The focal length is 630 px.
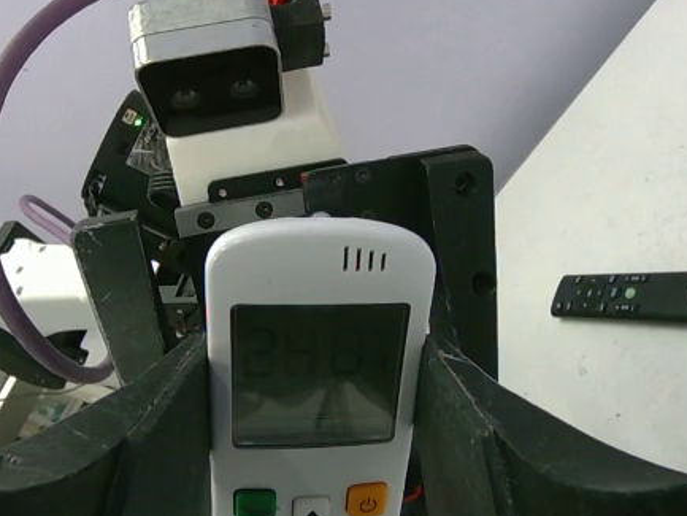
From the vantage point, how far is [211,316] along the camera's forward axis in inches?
4.83

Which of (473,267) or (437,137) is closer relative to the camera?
(473,267)

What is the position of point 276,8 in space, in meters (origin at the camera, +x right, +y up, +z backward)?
(-0.020, 0.075, -0.188)

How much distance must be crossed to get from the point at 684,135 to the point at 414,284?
0.486 meters

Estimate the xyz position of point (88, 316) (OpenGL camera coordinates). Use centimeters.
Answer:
(-17.1, -3.9, -41.2)

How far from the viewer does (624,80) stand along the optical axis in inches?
24.57

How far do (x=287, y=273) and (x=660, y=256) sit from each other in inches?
17.27

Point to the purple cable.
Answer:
(16,53)

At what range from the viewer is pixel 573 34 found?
28.00 inches

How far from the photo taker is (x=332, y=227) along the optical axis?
4.72 inches

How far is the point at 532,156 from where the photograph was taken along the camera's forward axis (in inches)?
27.75

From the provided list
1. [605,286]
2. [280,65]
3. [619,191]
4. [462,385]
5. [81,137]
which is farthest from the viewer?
[81,137]

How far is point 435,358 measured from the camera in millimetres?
125

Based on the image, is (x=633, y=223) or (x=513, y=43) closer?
(x=633, y=223)

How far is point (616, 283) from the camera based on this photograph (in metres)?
0.487

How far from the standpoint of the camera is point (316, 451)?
140 mm

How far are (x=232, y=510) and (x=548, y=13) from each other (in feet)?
2.268
